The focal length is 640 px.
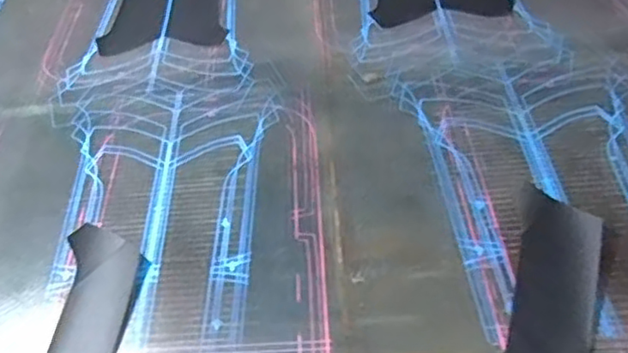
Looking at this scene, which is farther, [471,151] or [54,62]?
[54,62]

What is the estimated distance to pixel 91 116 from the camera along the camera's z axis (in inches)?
37.62

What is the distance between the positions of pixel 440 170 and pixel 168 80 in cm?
44.8

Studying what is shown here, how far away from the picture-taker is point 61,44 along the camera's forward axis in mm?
1080

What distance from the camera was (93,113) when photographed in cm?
96.0

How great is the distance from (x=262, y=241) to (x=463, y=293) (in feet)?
0.772

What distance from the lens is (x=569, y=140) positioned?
85.1cm

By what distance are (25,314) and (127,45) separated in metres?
0.532

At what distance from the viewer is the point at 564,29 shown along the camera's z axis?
1.027 m

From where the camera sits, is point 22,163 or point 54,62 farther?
point 54,62

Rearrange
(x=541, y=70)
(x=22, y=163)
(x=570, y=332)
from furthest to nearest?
(x=541, y=70)
(x=22, y=163)
(x=570, y=332)

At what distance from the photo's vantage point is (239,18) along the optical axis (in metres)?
1.103

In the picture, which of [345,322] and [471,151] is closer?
[345,322]

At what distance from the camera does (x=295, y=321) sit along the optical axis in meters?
0.692

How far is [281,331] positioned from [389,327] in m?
0.114

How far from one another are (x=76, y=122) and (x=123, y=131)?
0.080 m

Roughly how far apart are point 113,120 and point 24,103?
6.21 inches

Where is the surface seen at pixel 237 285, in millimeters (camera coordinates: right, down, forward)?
(-88, 125, 728)

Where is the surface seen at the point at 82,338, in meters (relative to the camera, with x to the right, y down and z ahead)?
(-0.253, 0.178, 0.681)

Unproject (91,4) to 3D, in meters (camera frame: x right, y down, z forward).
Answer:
(-0.412, -0.318, 1.169)

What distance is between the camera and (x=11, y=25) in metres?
1.140

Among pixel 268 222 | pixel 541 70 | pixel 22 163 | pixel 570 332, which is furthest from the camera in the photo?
pixel 541 70

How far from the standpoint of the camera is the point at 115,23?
1.129 metres
